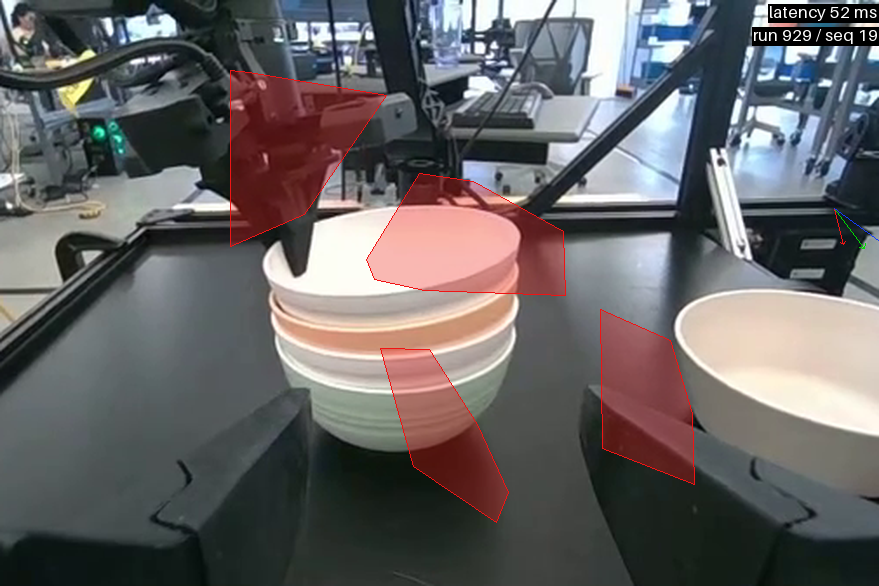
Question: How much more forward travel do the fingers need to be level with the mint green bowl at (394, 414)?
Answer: About 162 millimeters, forward only.

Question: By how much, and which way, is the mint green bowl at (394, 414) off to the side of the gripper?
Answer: Something like 13 millimeters left.

